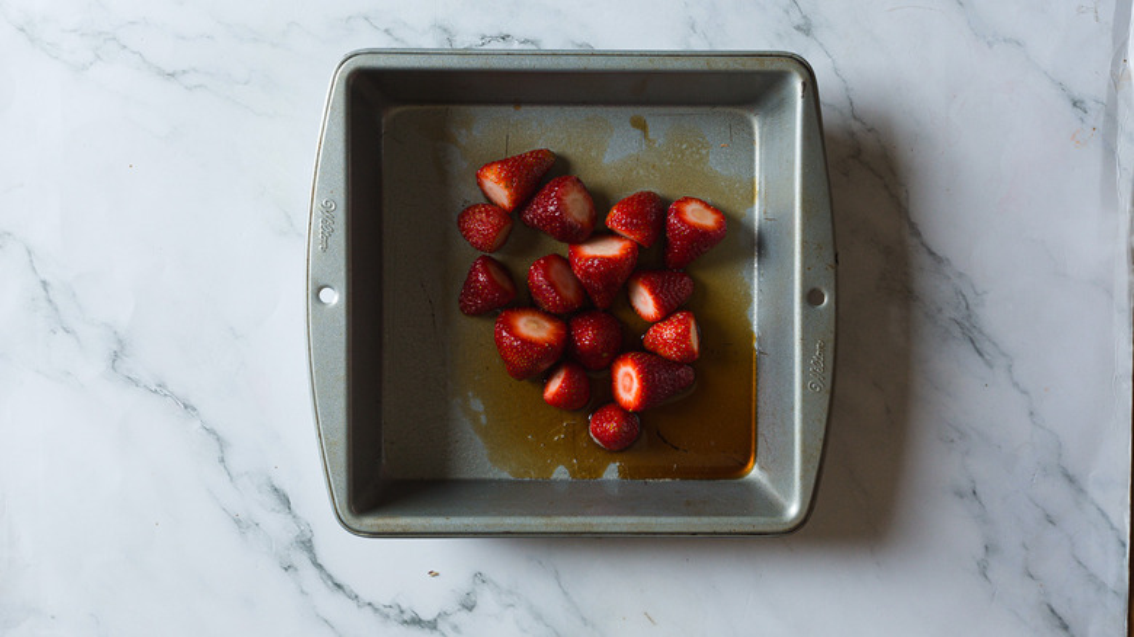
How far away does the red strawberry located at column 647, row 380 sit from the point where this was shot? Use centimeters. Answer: 49.8 cm
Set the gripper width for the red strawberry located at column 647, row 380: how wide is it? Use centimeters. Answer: 2.7 cm
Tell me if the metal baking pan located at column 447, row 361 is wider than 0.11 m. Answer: yes
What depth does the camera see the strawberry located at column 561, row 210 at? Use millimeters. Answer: 499 mm
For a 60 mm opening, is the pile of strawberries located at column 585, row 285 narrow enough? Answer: no
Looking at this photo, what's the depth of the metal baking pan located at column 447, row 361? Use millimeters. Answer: 519 mm
